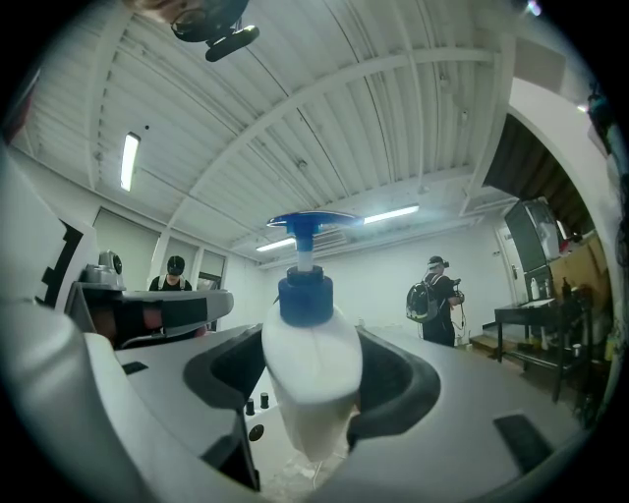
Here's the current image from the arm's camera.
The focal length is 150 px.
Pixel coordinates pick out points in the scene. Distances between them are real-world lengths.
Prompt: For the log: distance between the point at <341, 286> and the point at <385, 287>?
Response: Roughly 109 centimetres.

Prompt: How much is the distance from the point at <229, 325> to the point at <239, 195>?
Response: Roughly 335 centimetres.

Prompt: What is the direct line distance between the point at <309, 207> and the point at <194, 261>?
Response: Roughly 316 centimetres.

